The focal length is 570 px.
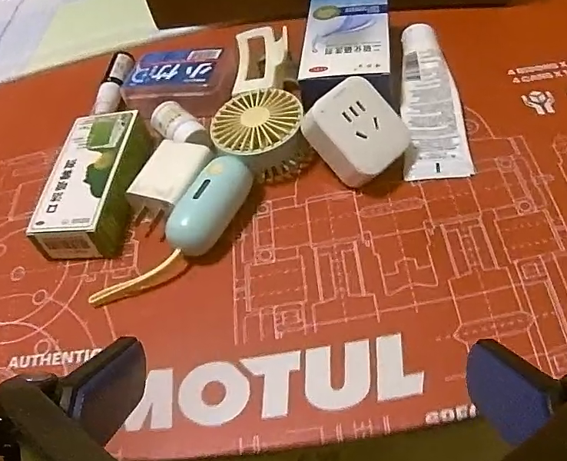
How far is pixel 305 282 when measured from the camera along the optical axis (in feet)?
1.08

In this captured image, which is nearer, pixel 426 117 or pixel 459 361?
pixel 459 361

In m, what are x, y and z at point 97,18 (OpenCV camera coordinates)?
(-0.211, -0.235, 0.589)

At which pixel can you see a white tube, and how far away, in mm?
[429,101], 386 mm

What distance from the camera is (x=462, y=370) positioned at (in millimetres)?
277

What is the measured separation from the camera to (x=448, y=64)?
42.5cm

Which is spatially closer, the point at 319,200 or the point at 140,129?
the point at 319,200

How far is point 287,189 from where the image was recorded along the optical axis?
377mm

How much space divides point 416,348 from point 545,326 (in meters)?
0.07

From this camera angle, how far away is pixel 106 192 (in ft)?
1.20

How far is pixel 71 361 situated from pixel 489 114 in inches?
12.71

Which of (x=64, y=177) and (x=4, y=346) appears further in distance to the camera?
(x=64, y=177)

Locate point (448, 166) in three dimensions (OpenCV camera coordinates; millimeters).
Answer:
(105, -41, 356)

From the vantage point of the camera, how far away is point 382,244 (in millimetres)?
334

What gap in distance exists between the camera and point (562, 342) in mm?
272

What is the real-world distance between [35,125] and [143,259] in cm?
21.8

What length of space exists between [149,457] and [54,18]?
1.771ft

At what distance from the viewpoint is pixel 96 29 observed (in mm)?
571
